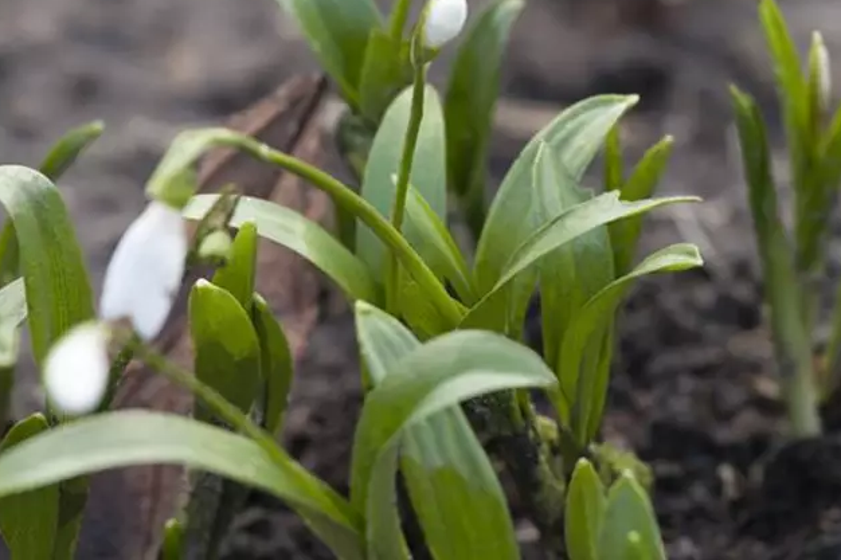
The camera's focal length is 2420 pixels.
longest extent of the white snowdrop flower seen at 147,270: 1.7 centimetres
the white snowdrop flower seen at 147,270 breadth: 1.0 centimetres
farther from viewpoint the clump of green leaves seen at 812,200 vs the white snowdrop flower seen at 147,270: The clump of green leaves
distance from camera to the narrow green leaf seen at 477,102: 44.9 centimetres
